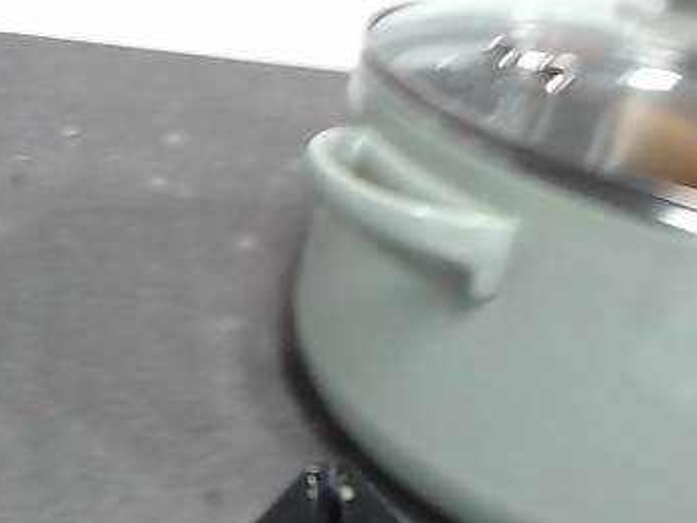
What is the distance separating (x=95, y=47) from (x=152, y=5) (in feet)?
0.197

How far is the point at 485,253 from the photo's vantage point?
0.254 metres

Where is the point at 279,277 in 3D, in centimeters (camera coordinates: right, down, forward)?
(-3.4, 0.8, 45.4)

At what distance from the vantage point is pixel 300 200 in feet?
1.779

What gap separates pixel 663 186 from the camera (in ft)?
0.789

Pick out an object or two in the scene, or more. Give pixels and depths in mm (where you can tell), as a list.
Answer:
- steamer (578,386): 259 mm
- orange-yellow corn (693,150)

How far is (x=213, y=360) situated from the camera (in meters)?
0.378

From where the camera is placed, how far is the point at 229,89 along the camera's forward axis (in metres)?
0.707

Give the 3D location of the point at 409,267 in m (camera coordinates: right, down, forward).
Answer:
(0.018, 0.002, 0.277)

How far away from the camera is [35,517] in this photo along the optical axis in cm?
28.3

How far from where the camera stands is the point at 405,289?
0.282 meters

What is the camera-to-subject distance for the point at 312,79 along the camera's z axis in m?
0.773

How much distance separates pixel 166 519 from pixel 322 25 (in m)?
0.585

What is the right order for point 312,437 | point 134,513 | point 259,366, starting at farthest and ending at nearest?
point 259,366, point 312,437, point 134,513

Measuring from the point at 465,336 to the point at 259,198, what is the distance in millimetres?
281

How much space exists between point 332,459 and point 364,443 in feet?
0.074

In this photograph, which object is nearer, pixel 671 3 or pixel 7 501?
pixel 7 501

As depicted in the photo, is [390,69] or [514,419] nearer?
[514,419]
